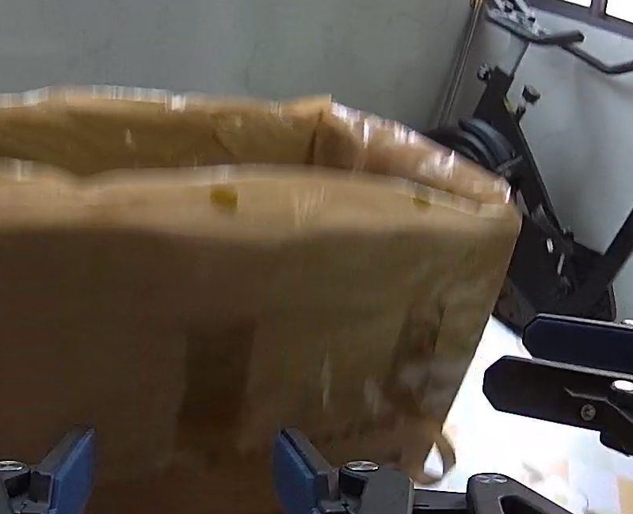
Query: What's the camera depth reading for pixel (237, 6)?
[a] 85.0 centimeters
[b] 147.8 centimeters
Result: [b] 147.8 centimeters
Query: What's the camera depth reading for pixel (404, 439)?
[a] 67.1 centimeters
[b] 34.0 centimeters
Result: [b] 34.0 centimeters
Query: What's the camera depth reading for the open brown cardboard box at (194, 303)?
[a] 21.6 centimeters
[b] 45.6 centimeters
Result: [a] 21.6 centimeters
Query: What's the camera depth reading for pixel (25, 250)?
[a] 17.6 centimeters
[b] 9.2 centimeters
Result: [a] 17.6 centimeters
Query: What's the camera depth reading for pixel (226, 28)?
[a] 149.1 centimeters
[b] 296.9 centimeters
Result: [a] 149.1 centimeters
